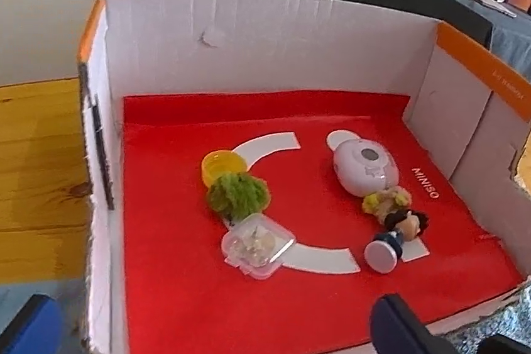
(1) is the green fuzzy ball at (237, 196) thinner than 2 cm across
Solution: no
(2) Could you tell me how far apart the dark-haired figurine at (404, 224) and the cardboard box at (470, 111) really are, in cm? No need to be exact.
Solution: 12 cm
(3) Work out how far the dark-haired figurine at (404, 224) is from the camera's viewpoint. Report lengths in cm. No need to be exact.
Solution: 22 cm
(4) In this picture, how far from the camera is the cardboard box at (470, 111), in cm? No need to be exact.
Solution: 25 cm
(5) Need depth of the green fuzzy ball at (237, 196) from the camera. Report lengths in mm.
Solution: 224 mm
